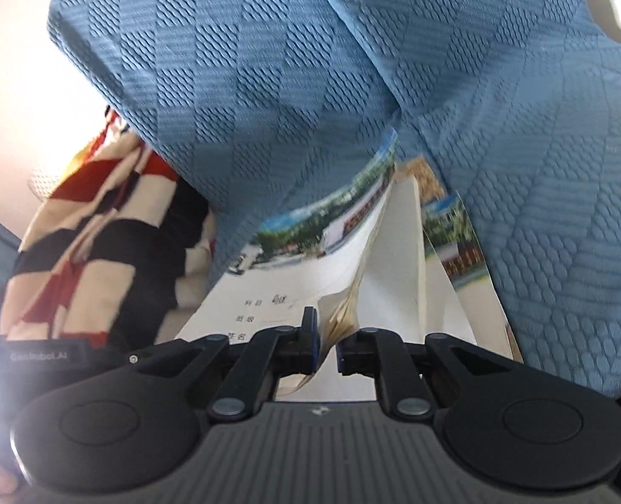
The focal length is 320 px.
range to the sofa cushion seen at [551, 232]: 21.3 centimeters.
distance camera to the point at [505, 320]: 20.1 centimeters.
the point at [157, 139]/the point at [546, 109] closer to camera: The point at [546, 109].
farther from lens, the point at [71, 293] or the point at [123, 15]: The point at [71, 293].
the sofa cushion seen at [551, 232] distance from the point at [123, 15]: 55.4 centimeters.
far object the point at [92, 253] vs the point at [542, 66]: The point at [92, 253].
estimated 3D distance, the point at [157, 139] to the point at [546, 109]: 51.2 centimeters.
